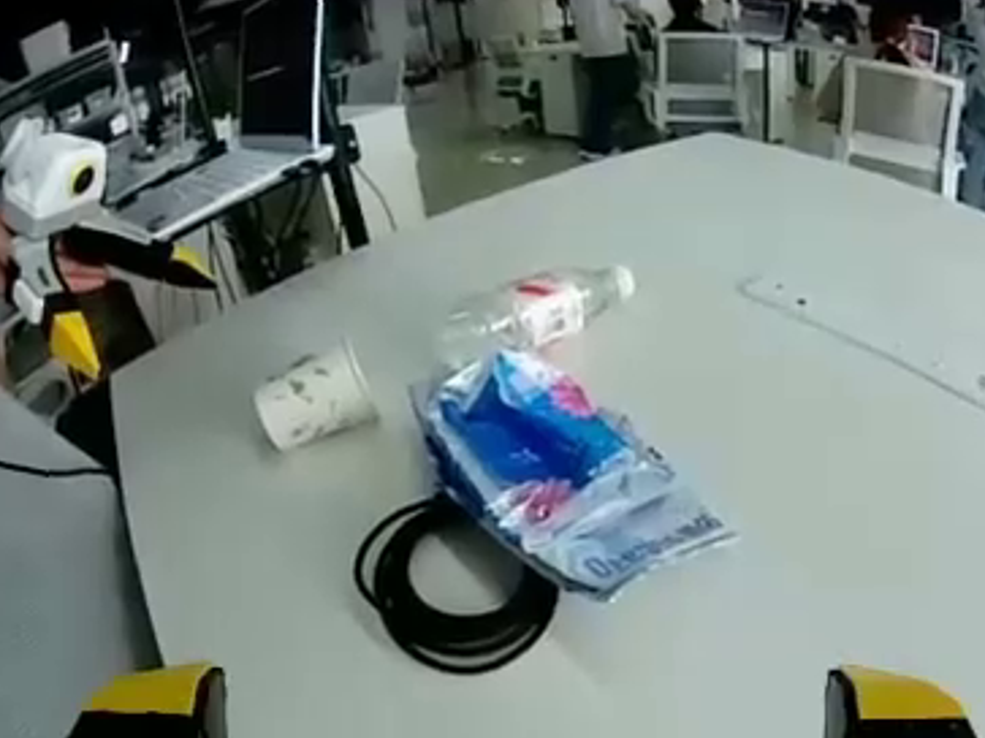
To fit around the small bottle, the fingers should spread 5 cm.
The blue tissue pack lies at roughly 30 cm from the camera.
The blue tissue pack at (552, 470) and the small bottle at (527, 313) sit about 18 cm from each other.
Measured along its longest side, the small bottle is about 18 cm.
